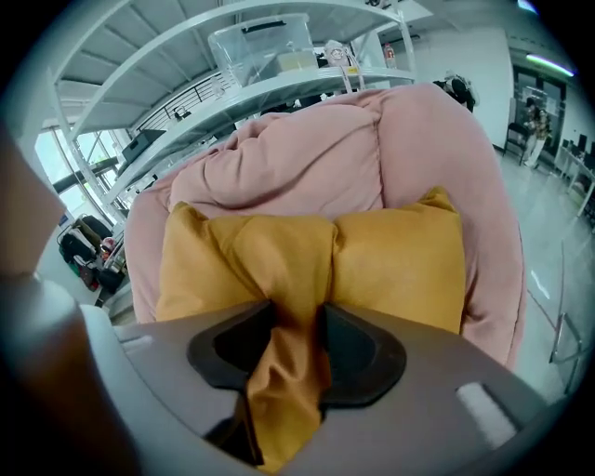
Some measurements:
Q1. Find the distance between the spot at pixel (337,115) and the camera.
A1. ~15.0 cm

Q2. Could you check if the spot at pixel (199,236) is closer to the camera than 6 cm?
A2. Nope

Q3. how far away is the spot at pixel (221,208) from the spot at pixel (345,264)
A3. ~18.8 cm

